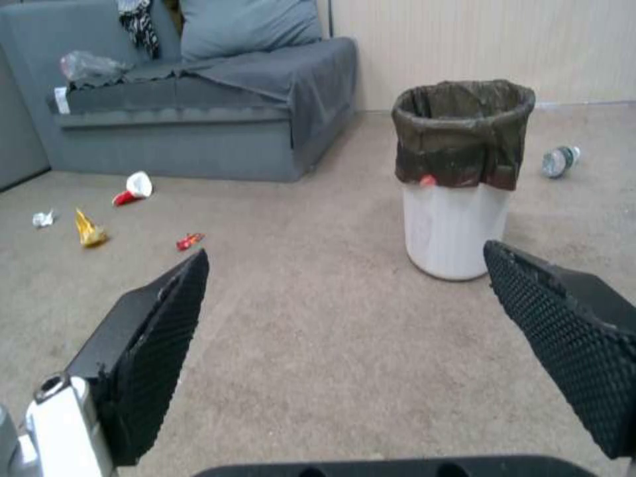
Q: Which lies at the greater depth: the trash bin at pixel (456, 179) or the spot at (33, 156)?
Options: the spot at (33, 156) | the trash bin at pixel (456, 179)
A: the spot at (33, 156)
Q: depth of the spot at (197, 88)
Options: 267.8 centimeters | 400.9 centimeters | 178.9 centimeters | 119.5 centimeters
A: 119.5 centimeters
Q: What's the depth to the spot at (30, 96)?
Options: 43.6 centimeters | 82.5 centimeters | 156.3 centimeters | 296.1 centimeters
A: 156.3 centimeters
Q: How far is the spot at (346, 288) beyond the spot at (275, 389) as seen from the camera?
Options: 17.1 centimeters | 2.4 centimeters | 4.6 centimeters | 8.8 centimeters
A: 17.1 centimeters
Q: What is the distance between the camera and the spot at (253, 67)?
Options: 55.9 centimeters | 112.8 centimeters
A: 112.8 centimeters
